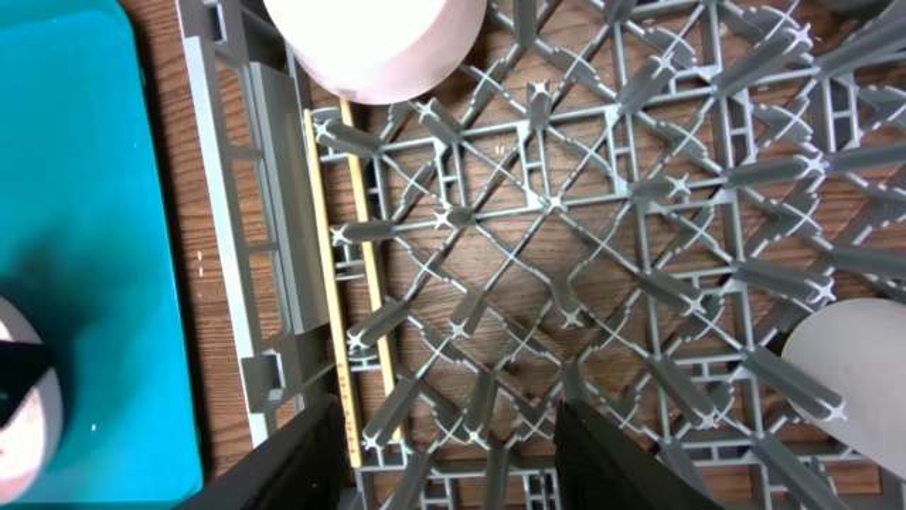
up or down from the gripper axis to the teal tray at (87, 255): down
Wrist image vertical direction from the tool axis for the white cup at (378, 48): up
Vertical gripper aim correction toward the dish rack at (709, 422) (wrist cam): down
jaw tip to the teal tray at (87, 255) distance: 390 mm
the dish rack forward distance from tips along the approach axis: 95 mm
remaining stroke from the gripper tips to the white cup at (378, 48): 165 mm
